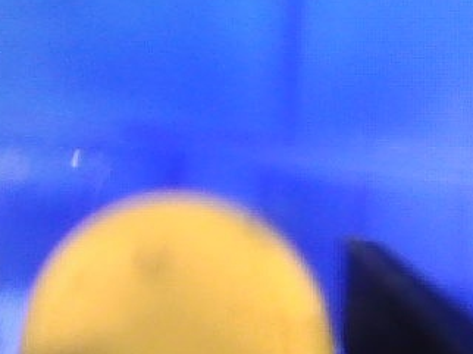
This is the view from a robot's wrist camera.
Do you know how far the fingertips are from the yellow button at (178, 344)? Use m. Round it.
From the fingertips, the distance to the yellow button at (178, 344) comes to 0.03 m.

